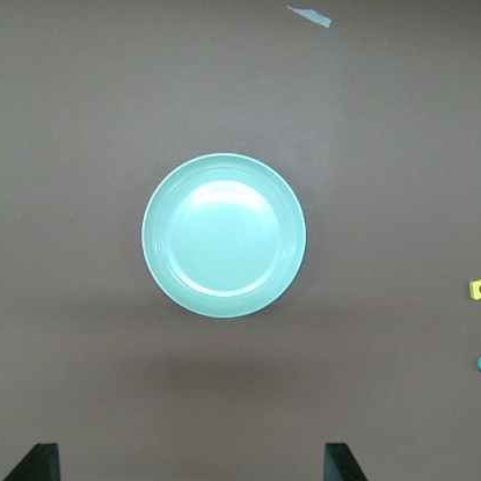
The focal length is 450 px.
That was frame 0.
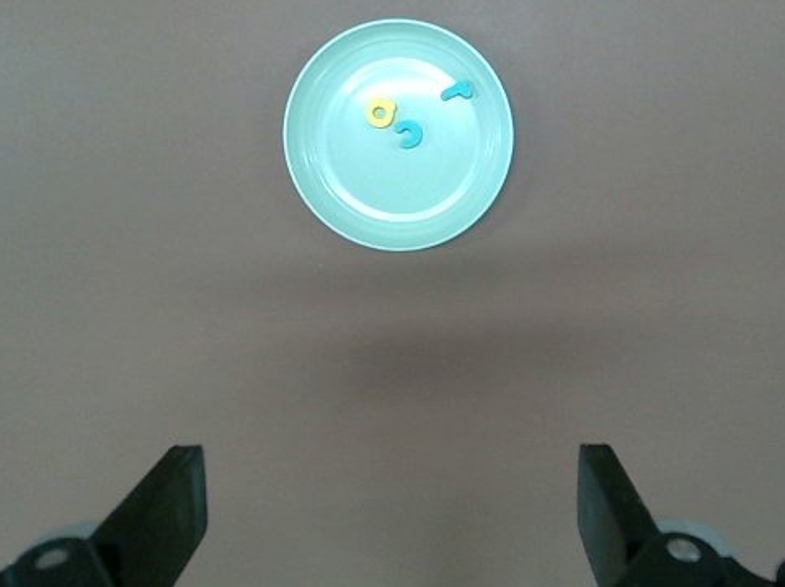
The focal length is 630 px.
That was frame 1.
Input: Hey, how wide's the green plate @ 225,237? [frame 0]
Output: 20.1cm wide.
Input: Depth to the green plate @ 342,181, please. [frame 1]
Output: 56.9cm or so.
